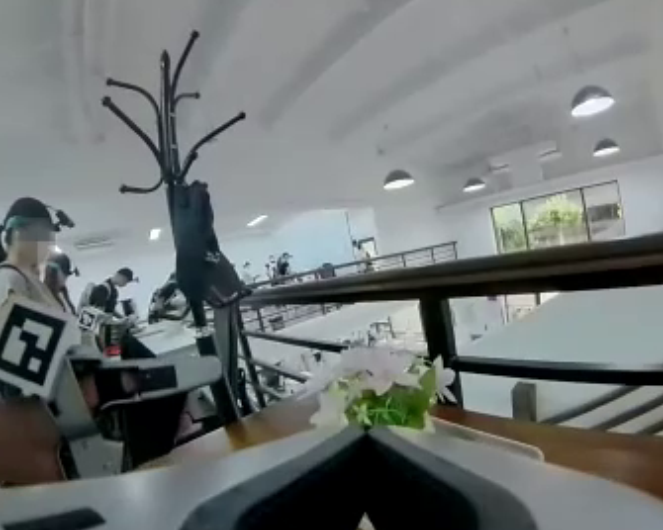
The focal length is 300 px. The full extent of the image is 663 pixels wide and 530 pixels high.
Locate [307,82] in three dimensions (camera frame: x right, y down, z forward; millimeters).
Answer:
(-354, -2467, 3730)

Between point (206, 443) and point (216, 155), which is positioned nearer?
point (206, 443)

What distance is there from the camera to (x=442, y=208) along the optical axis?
6324 mm

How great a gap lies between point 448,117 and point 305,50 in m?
2.756

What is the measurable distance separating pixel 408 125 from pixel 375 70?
1.497 m

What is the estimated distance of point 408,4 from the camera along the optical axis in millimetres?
2594

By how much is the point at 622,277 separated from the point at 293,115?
4.783 m

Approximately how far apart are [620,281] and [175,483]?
559 mm

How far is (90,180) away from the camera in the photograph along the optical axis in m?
3.963

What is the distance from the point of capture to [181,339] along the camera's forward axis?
88.49 inches

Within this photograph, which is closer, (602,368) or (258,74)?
(602,368)

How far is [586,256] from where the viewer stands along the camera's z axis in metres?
0.379

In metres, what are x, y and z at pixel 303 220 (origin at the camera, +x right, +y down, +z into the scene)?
(-0.553, -0.885, 5.922)

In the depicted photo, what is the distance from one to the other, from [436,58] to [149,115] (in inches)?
148.46

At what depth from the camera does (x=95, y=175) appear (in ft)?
12.861

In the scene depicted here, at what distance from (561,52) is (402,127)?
108.98 inches

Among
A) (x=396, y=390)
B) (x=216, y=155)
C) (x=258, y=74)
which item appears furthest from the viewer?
(x=216, y=155)

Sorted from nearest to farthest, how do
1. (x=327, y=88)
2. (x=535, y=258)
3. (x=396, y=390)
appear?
(x=396, y=390)
(x=535, y=258)
(x=327, y=88)

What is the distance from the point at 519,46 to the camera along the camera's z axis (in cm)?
289.4

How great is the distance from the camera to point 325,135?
16.643 ft

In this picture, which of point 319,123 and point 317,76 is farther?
point 319,123

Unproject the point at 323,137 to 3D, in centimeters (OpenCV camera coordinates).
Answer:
(-16.2, -224.6, 508.2)

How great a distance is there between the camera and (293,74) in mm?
3532
